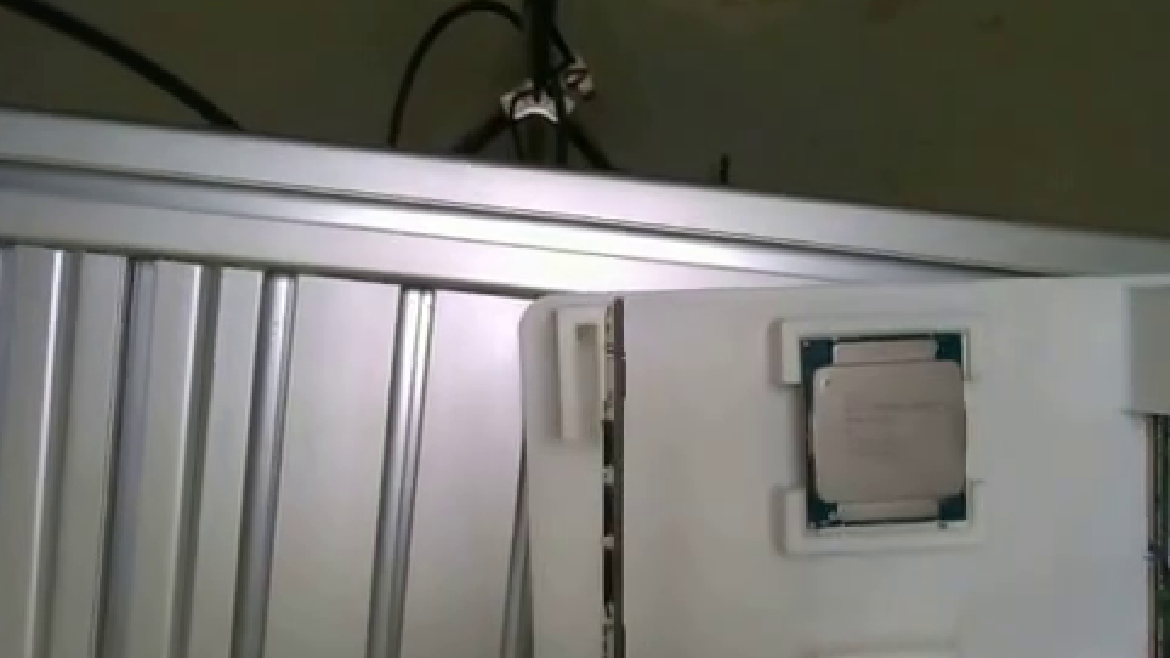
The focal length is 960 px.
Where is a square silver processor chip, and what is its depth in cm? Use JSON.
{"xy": [884, 401], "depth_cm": 26.1}
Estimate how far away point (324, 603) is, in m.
0.28
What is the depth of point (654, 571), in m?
0.28
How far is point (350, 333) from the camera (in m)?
0.28
